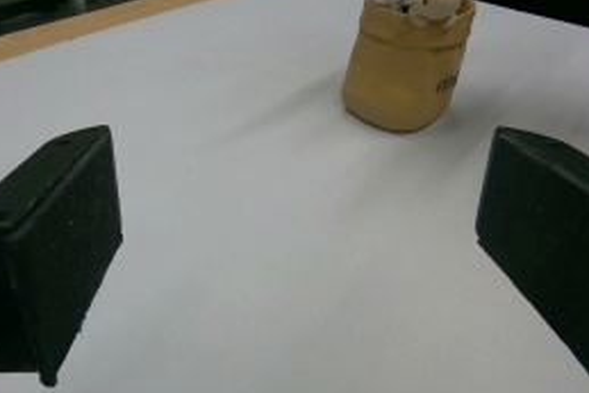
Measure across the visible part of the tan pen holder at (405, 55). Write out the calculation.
True size ≈ 6.8 cm
Edge pixels: (355, 45), (457, 70)
Apparent size = √((457 - 355)² + (70 - 45)²) = 105 px
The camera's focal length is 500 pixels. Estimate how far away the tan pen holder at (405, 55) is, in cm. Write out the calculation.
Distance = focal length × true size / apparent size = 500 × 6.8 / 105 = 32.4 cm
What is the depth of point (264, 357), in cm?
19.8
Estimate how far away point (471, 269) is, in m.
0.241
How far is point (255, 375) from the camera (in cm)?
19.2
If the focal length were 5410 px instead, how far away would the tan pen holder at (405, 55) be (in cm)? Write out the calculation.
Distance = focal length × true size / apparent size = 5410 × 6.8 / 105 = 350.4 cm
